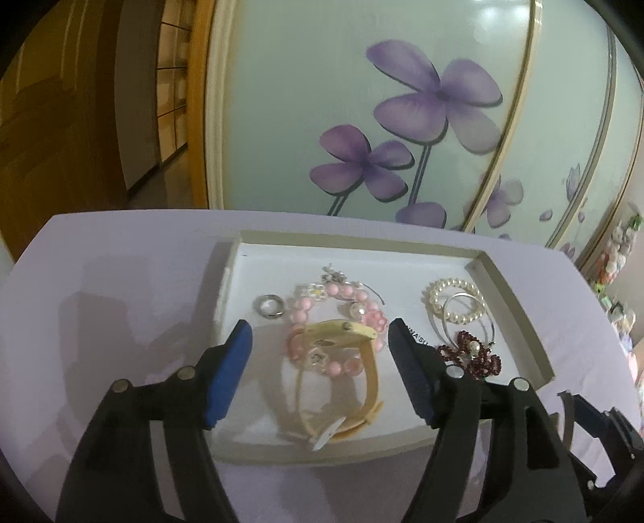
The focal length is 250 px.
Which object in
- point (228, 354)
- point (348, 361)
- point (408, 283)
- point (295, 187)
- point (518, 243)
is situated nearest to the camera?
point (228, 354)

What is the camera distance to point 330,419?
13.7 centimetres

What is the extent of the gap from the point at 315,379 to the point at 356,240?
0.140 metres

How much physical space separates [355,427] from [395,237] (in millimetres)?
237

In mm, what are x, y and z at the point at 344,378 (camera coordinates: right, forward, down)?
(16, 161, 82)

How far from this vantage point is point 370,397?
132 mm

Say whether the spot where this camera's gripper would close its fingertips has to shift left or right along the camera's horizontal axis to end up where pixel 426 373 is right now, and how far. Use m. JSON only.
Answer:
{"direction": "right", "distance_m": 0.037}

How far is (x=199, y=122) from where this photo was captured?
0.447m

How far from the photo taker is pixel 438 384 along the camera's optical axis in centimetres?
7.0

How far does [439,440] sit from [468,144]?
75.5 cm

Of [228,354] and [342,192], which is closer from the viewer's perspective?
[228,354]

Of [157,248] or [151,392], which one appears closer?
[151,392]

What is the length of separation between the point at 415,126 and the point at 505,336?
539 millimetres

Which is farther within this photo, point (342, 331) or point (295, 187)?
point (295, 187)

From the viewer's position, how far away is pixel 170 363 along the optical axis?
0.143m

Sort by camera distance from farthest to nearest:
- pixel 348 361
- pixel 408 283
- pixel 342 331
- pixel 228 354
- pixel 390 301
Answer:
pixel 408 283 → pixel 390 301 → pixel 348 361 → pixel 342 331 → pixel 228 354

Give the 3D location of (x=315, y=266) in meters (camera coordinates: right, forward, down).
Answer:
(-0.006, 0.236, 0.004)

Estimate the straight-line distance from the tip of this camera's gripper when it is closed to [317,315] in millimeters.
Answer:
68

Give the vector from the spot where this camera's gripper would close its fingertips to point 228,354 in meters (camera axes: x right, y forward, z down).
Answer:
(-0.036, -0.043, 0.001)

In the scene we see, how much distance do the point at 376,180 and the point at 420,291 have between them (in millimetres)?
477

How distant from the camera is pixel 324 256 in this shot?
0.803ft

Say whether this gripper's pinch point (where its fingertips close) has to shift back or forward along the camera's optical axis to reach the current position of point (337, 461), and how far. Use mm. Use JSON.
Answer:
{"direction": "back", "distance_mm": 31}

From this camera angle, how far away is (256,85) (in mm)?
432

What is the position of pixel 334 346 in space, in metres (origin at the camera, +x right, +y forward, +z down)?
(0.009, 0.161, 0.057)

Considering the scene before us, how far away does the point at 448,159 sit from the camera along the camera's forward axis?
1.965 ft

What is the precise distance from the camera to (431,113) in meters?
0.505

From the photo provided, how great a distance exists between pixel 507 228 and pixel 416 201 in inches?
21.63
